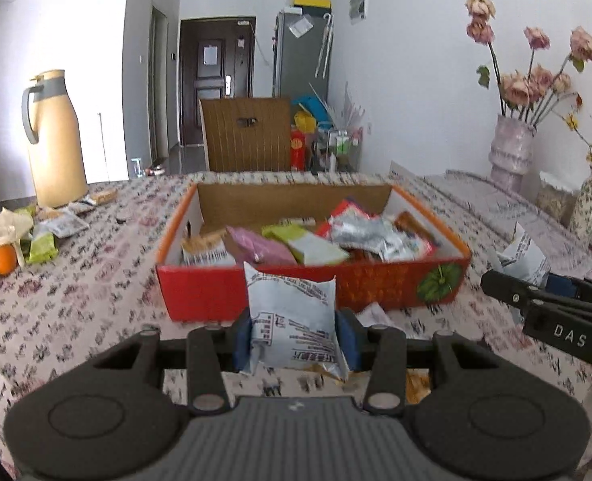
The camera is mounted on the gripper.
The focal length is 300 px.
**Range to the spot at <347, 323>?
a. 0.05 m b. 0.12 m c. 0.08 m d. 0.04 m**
b. 0.12 m

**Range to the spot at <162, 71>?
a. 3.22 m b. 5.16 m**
a. 3.22 m

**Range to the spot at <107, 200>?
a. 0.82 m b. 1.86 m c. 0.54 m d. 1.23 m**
c. 0.54 m

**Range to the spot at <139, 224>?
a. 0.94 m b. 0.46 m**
b. 0.46 m

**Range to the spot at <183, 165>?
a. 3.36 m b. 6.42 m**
a. 3.36 m

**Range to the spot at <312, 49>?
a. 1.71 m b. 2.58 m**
b. 2.58 m

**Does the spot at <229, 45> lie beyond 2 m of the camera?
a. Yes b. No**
a. Yes

